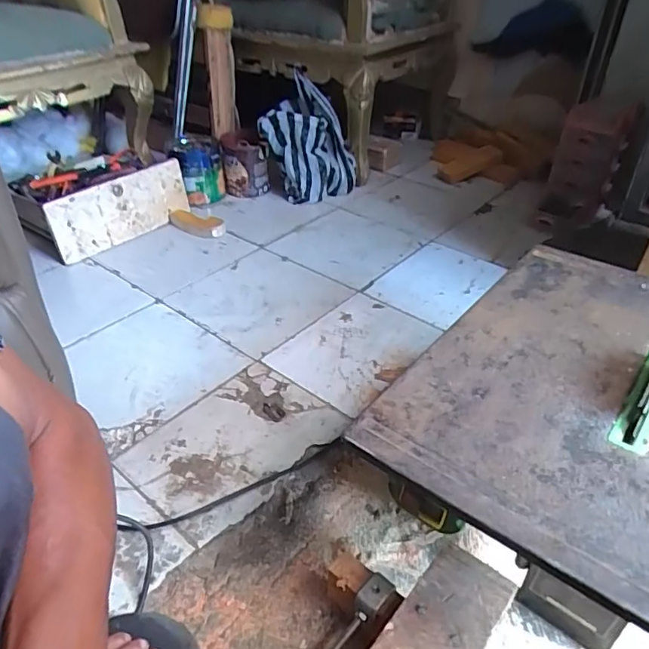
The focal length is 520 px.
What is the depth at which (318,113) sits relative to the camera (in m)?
1.311

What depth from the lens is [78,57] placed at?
1.185 meters

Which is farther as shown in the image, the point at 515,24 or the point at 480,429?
the point at 515,24

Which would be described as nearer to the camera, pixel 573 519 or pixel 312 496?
pixel 573 519

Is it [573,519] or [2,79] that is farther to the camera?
[2,79]

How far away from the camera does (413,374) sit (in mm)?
568

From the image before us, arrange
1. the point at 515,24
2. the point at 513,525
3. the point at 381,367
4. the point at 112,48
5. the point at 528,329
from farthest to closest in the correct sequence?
the point at 515,24 → the point at 112,48 → the point at 381,367 → the point at 528,329 → the point at 513,525

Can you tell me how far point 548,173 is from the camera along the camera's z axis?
144.2cm

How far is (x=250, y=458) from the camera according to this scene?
0.752 meters

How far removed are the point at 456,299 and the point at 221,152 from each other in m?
0.727

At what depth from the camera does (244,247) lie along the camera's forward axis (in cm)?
122.0

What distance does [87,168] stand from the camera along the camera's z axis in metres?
1.311

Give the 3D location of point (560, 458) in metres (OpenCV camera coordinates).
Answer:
(0.215, 0.122, 0.473)

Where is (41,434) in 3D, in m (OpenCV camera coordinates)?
(-0.192, 0.074, 0.350)

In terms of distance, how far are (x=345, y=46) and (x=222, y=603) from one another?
3.761 feet

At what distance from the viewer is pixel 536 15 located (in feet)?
5.082

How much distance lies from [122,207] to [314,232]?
45.4 cm

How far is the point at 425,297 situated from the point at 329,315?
0.210m

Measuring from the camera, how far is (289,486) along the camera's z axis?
2.385ft

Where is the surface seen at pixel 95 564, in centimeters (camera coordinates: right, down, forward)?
(-14.5, 15.2, 32.8)

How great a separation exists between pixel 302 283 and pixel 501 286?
0.503m

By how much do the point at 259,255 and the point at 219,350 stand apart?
0.328 metres

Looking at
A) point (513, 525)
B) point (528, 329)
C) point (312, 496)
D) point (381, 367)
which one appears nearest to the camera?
point (513, 525)
